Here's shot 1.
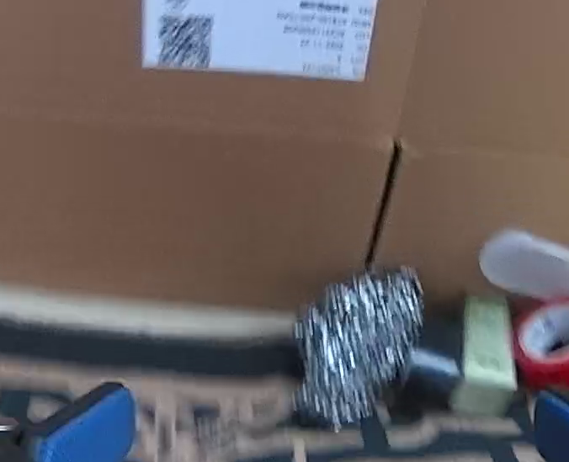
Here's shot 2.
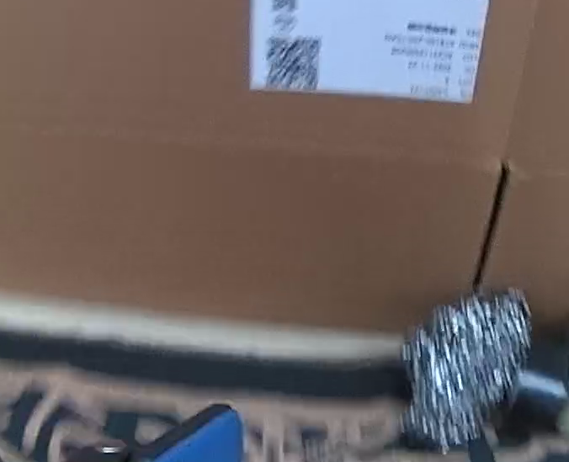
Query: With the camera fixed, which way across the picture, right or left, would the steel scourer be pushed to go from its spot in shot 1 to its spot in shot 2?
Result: right
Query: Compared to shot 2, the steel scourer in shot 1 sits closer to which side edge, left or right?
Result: left
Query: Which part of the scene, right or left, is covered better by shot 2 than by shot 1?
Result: left
